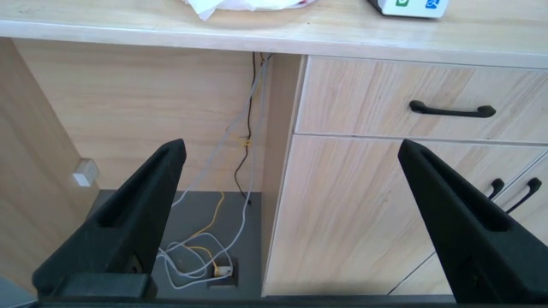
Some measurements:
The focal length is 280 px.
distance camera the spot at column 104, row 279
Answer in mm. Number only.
65
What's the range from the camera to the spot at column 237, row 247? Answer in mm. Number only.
1168
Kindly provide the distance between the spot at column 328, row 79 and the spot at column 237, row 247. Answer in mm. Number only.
934
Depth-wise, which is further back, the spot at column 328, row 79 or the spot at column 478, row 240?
spot at column 328, row 79
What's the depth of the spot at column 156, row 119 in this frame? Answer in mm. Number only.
1034
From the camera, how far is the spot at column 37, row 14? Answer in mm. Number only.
345
